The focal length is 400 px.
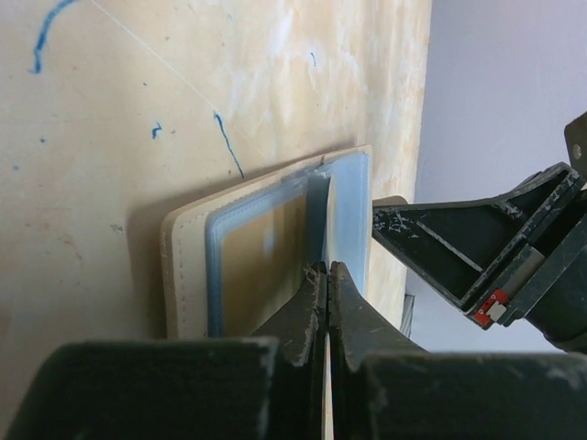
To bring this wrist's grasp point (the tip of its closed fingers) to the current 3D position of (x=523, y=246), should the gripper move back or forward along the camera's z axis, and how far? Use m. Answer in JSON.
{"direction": "forward", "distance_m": 0.051}

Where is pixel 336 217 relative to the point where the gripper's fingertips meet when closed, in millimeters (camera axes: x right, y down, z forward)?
(7, -20, 40)

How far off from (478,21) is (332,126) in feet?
1.201

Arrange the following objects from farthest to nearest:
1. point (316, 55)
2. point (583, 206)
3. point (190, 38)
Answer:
point (583, 206) → point (316, 55) → point (190, 38)

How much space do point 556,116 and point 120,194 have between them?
508 mm

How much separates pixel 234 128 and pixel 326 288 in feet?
0.180

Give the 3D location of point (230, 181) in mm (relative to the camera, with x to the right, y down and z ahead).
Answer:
(-19, -12, 122)

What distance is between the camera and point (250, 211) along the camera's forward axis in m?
0.126

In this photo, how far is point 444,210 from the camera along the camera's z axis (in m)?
0.228

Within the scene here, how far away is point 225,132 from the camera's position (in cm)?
11.6

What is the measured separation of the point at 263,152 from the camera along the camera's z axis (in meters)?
0.137

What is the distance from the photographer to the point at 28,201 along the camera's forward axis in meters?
0.070

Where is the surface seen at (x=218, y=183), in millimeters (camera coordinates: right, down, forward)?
(-21, -10, 116)

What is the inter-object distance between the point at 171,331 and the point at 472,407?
0.284 ft

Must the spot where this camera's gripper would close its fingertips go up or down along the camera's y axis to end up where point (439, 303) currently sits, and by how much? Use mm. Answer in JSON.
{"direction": "down", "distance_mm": 114}

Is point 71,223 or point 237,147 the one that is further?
point 237,147

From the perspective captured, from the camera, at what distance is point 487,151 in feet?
1.596

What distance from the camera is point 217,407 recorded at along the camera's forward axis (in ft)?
0.103

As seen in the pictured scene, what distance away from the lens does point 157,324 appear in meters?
0.103

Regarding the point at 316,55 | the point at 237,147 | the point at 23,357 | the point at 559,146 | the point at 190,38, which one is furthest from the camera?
the point at 559,146

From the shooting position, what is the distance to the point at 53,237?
7.5 centimetres

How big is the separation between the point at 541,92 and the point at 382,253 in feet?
0.958

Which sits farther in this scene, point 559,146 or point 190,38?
point 559,146

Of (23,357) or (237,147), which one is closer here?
(23,357)

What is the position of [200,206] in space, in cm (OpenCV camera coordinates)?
(-2.3, -0.3, 10.3)

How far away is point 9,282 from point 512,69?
20.30 inches

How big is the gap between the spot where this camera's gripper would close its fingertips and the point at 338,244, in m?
0.050
